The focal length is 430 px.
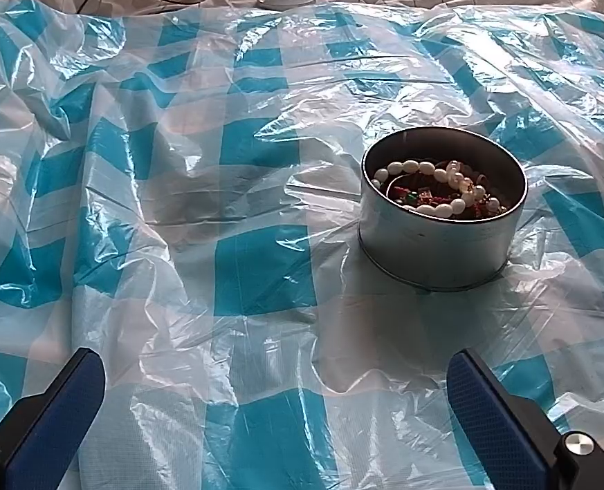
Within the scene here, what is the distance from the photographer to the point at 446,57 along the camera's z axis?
1.432 ft

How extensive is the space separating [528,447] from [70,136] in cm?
40.2

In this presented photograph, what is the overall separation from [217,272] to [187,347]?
0.175ft

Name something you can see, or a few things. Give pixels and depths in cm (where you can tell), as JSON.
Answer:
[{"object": "round metal tin", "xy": [439, 251], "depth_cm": 21.1}, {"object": "blue-and-white checked plastic sheet", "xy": [207, 171], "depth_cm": 28.2}, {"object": "white bead bracelet", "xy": [436, 189]}]

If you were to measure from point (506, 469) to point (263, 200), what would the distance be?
0.23 m

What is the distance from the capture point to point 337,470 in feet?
0.48

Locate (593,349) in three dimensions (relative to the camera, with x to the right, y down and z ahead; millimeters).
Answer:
(155, 56, 183)

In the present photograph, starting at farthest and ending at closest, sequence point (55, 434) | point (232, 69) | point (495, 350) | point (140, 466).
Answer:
point (232, 69) → point (495, 350) → point (140, 466) → point (55, 434)

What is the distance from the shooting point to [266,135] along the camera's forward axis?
30.8 cm

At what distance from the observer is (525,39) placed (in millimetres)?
470

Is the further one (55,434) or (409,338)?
(409,338)

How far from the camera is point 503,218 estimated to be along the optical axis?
197mm

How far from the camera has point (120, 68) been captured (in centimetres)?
43.0

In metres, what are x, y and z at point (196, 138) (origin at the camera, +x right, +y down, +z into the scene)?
(-0.080, -0.081, 0.312)

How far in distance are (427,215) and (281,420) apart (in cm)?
12.3

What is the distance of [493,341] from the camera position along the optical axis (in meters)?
0.20

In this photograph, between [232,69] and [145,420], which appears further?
[232,69]

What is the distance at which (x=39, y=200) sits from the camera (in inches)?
11.36
